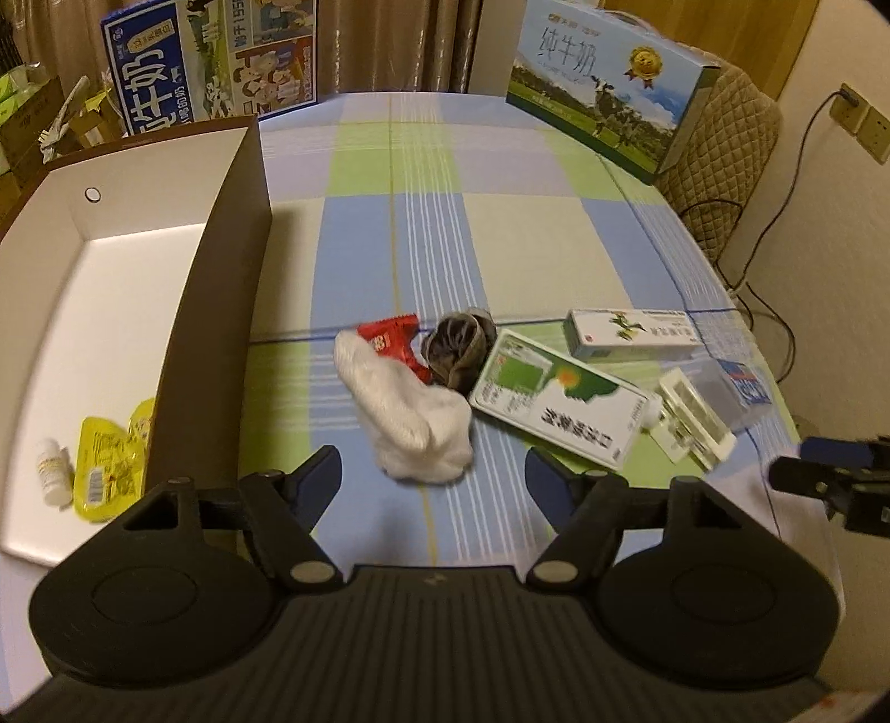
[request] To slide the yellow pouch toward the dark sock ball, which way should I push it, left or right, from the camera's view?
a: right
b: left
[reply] a
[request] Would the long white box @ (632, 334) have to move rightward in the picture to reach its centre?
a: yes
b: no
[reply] b
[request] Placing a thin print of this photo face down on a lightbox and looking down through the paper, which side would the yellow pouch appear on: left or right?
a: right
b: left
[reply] a
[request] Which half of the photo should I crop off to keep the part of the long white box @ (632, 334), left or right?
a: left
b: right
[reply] a
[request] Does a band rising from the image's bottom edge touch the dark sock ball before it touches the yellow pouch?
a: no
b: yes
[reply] a
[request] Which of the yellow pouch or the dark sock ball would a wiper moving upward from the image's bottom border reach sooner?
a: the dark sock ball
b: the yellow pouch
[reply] b
